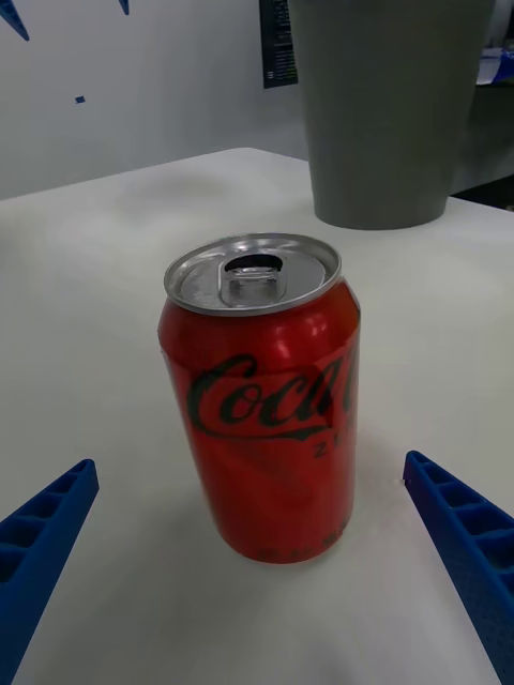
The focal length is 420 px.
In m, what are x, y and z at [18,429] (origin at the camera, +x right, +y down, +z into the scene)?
(-0.145, 0.052, 0.259)

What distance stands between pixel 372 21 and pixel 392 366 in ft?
0.991

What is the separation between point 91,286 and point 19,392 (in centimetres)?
16.6

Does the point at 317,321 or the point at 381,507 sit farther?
the point at 381,507

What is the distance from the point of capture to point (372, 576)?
167 millimetres

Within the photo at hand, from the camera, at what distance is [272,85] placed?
1.484 metres

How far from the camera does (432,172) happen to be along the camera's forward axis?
43.9 cm

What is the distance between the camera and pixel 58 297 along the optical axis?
1.366 ft

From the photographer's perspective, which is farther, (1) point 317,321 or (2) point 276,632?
(2) point 276,632

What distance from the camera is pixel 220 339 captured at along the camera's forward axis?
11.2 cm

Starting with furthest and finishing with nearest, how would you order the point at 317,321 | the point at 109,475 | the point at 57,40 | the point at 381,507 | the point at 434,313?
the point at 57,40 > the point at 434,313 > the point at 109,475 > the point at 381,507 > the point at 317,321

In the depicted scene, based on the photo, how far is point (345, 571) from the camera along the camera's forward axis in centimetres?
16.9

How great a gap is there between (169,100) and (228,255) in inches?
67.17

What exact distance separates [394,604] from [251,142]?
1.911 meters

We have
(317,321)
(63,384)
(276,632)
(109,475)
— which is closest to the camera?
(317,321)

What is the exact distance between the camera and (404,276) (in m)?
0.378

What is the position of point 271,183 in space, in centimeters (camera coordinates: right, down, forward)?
(3.1, -27.0, 69.7)

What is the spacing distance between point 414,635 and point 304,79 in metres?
0.476

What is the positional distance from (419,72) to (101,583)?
45.5 centimetres

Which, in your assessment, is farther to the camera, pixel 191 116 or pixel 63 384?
pixel 191 116

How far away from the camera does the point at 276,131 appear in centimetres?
182.7

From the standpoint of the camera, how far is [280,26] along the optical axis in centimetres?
138.9

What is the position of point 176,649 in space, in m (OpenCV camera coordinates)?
(-0.028, 0.110, 0.151)
